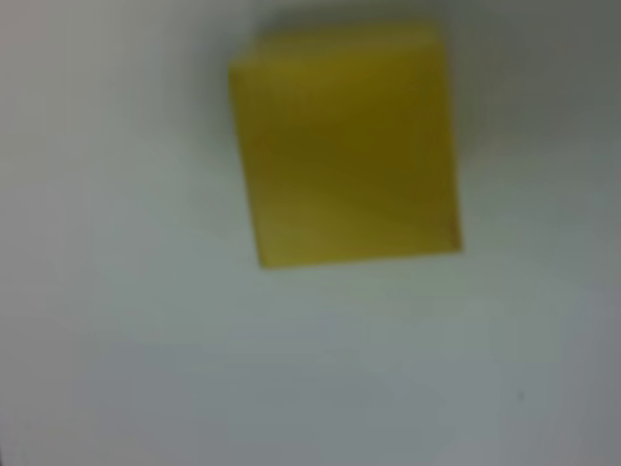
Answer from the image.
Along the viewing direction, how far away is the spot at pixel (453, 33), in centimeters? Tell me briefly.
From where the picture was taken, the spot at pixel (453, 33) is about 20.3 centimeters away.
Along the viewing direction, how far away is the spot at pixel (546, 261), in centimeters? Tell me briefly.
From where the picture was taken, the spot at pixel (546, 261) is about 21.9 centimeters away.
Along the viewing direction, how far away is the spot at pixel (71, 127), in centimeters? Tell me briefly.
From where the picture was taken, the spot at pixel (71, 127) is about 22.2 centimeters away.
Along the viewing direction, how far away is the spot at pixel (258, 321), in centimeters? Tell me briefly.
From where the picture was taken, the spot at pixel (258, 321) is about 23.4 centimeters away.
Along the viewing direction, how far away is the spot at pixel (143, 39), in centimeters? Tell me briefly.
From where the picture was taken, the spot at pixel (143, 39) is about 21.3 centimeters away.
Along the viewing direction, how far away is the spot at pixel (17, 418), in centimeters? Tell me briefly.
From where the picture was taken, the spot at pixel (17, 418) is about 25.2 centimeters away.
